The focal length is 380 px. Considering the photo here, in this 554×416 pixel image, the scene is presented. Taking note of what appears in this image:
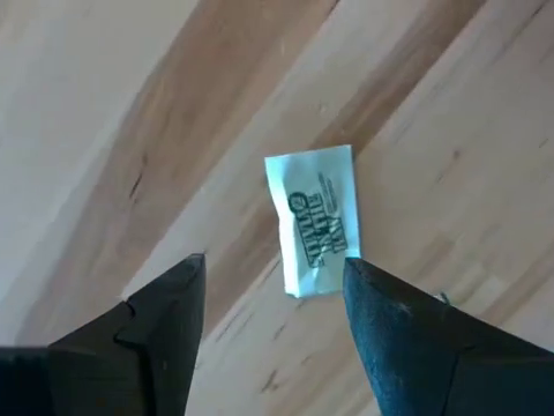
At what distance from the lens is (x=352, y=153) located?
15.7 centimetres

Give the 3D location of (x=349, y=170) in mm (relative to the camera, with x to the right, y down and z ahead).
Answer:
(29, -15, 157)

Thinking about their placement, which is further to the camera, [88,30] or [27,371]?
[88,30]

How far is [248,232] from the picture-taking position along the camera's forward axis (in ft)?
0.534

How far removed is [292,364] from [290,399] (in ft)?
0.061

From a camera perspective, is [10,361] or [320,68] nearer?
[10,361]

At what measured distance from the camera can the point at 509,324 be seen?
17.2 centimetres

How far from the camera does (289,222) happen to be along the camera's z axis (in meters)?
0.161

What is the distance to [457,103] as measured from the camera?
0.155 metres

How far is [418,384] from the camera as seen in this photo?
0.073 metres

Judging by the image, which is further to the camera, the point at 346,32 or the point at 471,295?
the point at 471,295

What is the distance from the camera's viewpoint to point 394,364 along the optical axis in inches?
3.22

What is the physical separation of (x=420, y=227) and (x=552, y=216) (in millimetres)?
54

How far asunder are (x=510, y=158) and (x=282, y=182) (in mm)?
93

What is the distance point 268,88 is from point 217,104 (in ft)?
0.071

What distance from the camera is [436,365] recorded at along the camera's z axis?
0.068 metres

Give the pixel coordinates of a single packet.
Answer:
(314, 220)

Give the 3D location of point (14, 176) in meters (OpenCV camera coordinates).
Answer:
(-0.117, -0.014, 0.156)
